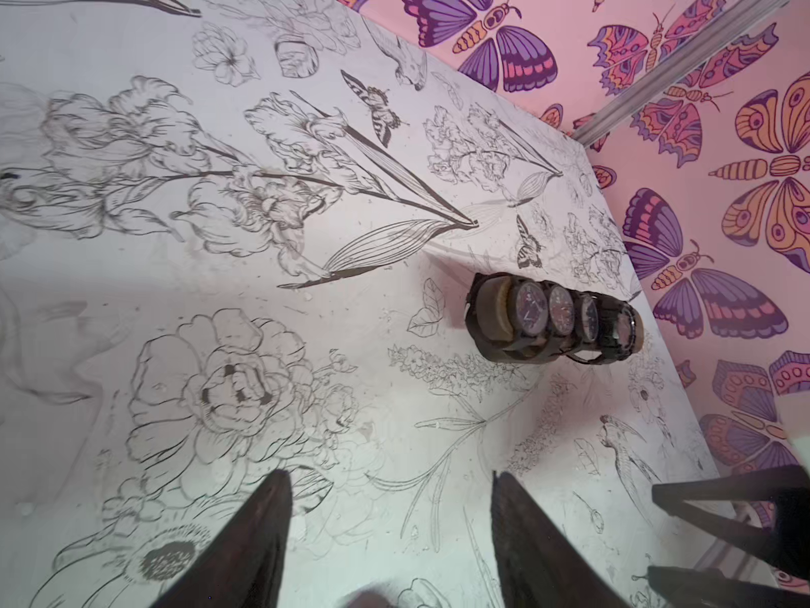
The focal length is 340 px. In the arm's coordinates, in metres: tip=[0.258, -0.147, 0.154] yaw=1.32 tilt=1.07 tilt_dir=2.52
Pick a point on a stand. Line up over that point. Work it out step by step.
Stand: pixel (495, 315)
Spot straight below the gripper: (258, 491)
Error right in the picture ≈ 0.135 m
Error up in the picture ≈ 0.110 m
Picture right, in the arm's axes = (cos(yaw), sin(yaw)) = (cos(1.32), sin(1.32)) = (0.248, 0.969)
Picture up, in the arm's axes = (-sin(yaw), cos(yaw)) = (-0.969, 0.248)
Move = error right * picture right + error up * picture up = 0.135 * (0.248, 0.969) + 0.110 * (-0.969, 0.248) = (-0.073, 0.158) m
New position = tip + move = (0.258, -0.147) + (-0.073, 0.158) = (0.185, 0.011) m
Distance to move = sqrt((-0.073)^2 + 0.158^2) = 0.174 m
Lined up to begin with (within 0.02 m)? 0.174 >= 0.02, so no
